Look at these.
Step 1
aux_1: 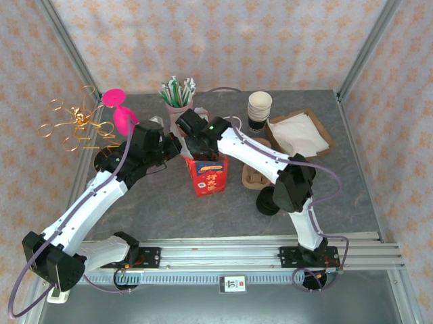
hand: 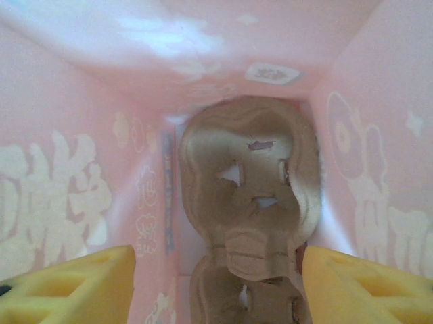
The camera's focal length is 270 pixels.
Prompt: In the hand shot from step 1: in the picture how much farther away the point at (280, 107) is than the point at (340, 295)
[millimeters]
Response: Estimated 110 mm.

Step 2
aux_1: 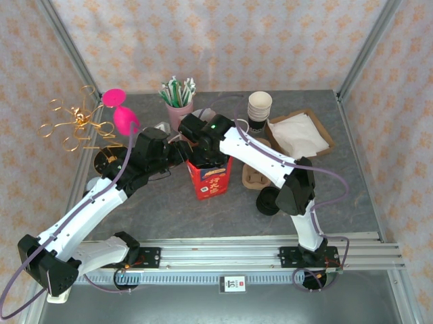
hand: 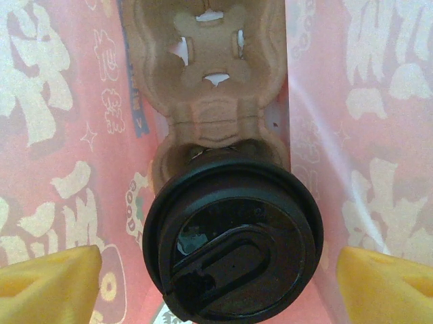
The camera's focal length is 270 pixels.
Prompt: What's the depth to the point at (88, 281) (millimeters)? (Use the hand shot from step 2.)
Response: That's 85 mm.

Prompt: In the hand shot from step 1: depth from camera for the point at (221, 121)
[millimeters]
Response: 194 mm, roughly.

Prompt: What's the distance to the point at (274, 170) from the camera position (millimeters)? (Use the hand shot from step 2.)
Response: I'd say 119 mm.

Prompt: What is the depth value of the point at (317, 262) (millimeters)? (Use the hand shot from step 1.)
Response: Roughly 82 mm.

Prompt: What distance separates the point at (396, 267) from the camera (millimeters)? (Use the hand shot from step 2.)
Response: Its depth is about 74 mm.

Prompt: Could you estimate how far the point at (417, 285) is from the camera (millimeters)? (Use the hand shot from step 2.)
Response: I'd estimate 71 mm.

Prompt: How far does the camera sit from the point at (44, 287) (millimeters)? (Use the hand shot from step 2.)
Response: Approximately 65 mm.

